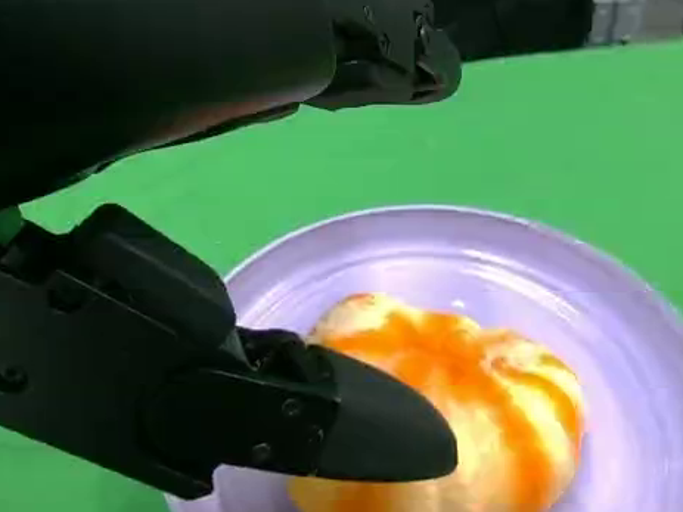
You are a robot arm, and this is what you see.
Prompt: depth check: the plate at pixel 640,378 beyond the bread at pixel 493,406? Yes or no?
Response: yes

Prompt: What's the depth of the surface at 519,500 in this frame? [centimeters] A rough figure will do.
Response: 17 centimeters

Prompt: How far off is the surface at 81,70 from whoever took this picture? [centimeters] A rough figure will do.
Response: 6 centimeters

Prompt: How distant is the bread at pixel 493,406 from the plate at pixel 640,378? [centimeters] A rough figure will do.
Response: 8 centimeters

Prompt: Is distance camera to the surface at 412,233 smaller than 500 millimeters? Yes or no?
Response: yes

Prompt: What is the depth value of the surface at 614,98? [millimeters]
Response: 434 millimeters

